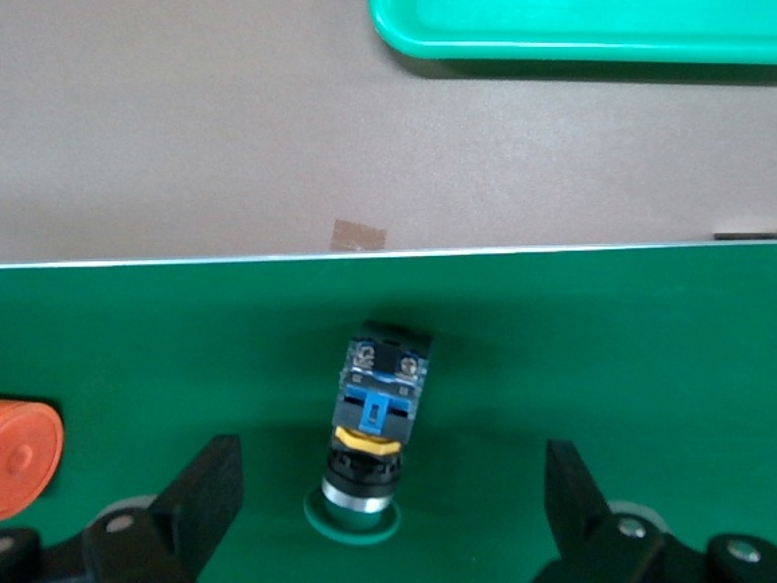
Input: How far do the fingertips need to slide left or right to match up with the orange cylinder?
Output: Estimate: 6.1 in left.
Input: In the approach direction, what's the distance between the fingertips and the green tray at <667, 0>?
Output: 4.8 in.
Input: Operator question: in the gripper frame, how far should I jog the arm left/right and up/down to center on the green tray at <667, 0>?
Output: Go 5.2 in right and 7.2 in up.
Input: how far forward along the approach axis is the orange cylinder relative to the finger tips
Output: That'd be 2.0 in.
